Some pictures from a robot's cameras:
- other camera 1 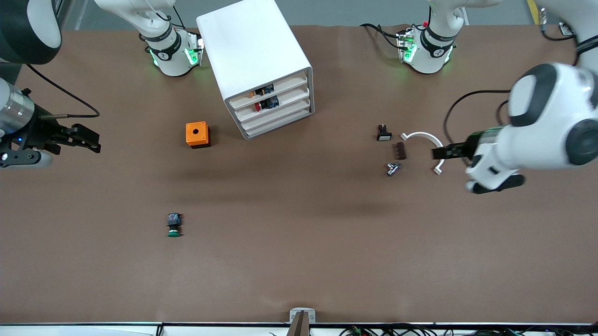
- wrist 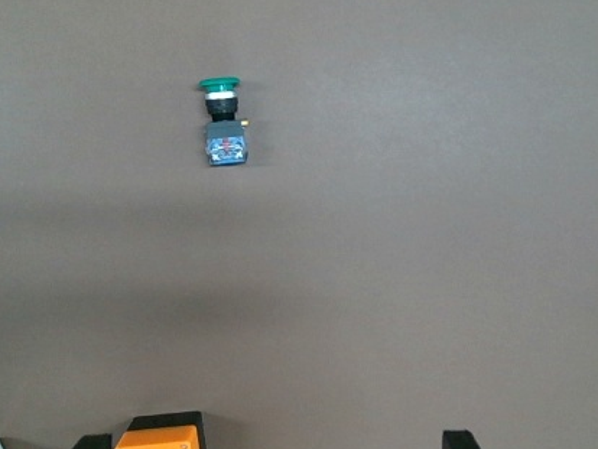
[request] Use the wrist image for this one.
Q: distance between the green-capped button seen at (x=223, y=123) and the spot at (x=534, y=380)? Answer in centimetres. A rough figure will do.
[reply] Just about 41cm.
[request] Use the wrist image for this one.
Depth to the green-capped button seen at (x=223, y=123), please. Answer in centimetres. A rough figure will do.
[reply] Somewhere near 51cm.
